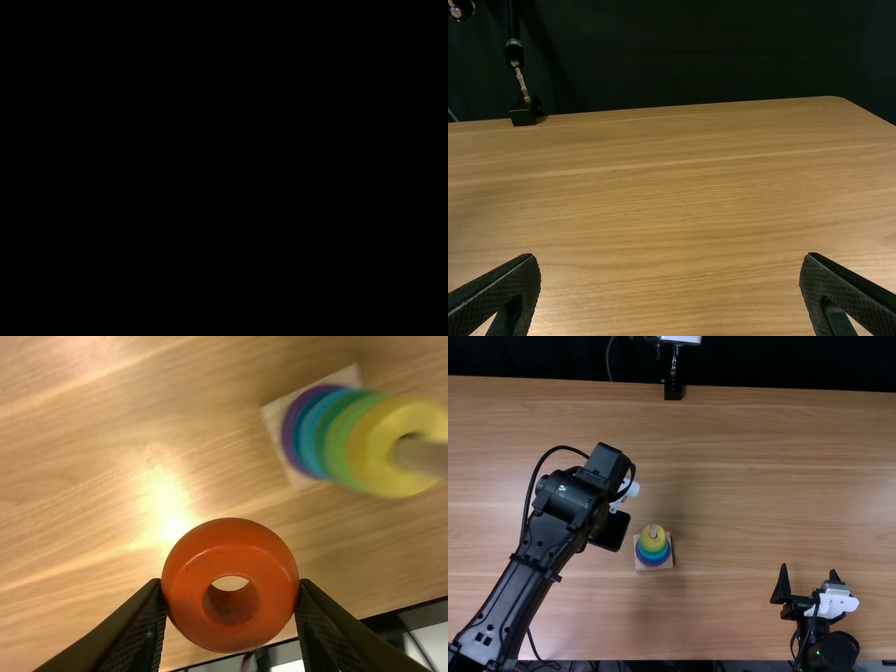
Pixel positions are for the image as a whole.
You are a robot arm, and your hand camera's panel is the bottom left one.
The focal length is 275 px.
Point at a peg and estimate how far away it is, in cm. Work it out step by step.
Pixel: (423, 457)
Opposite edges: (419, 471), (425, 442)
Size in pixels = sqrt((425 - 419)**2 + (471 - 442)**2) = 30 px
Real size ~ 1.2 cm
Depth = focal length * real size / size in pixels = 275 * 1.2 / 30 = 11.0 cm
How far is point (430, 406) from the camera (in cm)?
11.9
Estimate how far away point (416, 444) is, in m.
0.12
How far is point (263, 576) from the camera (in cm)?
7.9
